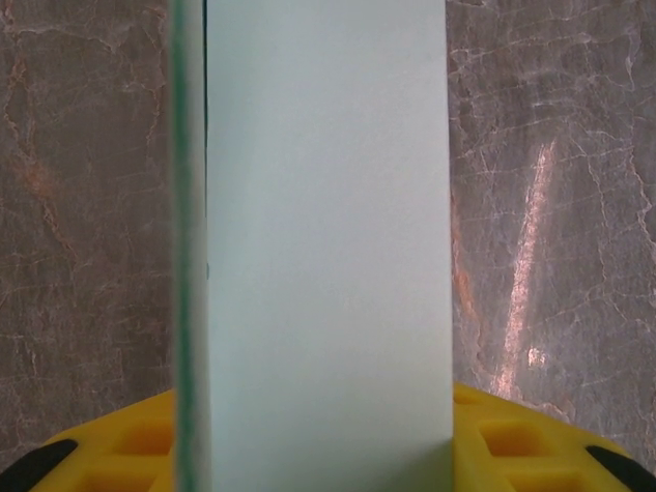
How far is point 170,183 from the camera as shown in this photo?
0.17 metres

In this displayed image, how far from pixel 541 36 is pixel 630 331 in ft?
0.43

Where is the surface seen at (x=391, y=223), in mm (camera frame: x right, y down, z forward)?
(10, -4, 68)

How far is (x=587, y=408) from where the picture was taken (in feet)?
0.56

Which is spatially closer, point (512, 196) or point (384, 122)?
point (384, 122)

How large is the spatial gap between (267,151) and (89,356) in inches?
5.55

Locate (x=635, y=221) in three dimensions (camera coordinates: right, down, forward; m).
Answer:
(0.131, -0.011, 0.174)

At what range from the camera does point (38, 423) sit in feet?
0.52

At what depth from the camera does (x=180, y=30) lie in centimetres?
16.7

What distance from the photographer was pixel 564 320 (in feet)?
0.56

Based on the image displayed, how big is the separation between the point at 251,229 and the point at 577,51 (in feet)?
0.59

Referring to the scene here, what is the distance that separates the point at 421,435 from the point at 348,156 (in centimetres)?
4.7

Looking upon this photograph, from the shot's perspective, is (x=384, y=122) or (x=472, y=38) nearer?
(x=384, y=122)

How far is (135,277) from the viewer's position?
163 mm

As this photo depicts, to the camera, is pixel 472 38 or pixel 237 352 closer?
pixel 237 352

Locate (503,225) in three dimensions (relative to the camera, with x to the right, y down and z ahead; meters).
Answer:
(0.073, -0.009, 0.171)

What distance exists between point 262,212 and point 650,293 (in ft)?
0.60

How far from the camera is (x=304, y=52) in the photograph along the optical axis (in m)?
0.07

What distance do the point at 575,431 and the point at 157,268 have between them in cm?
14.8

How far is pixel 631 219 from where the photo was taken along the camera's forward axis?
6.86 inches

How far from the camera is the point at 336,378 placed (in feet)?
0.21
